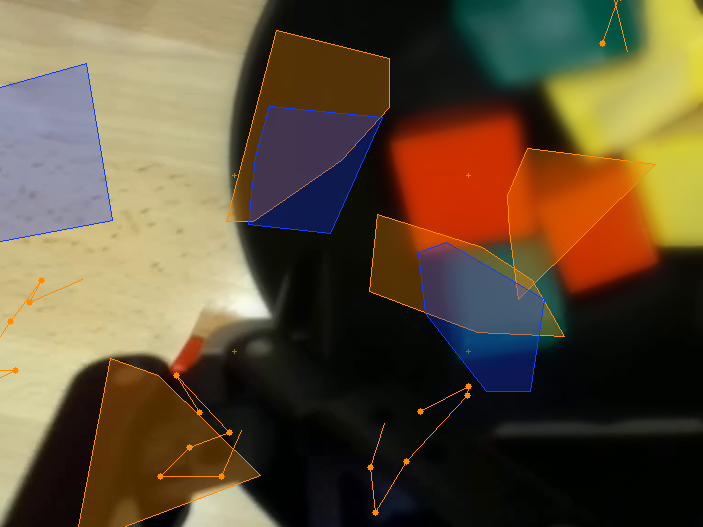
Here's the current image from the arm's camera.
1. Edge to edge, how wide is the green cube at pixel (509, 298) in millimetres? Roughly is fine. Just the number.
36
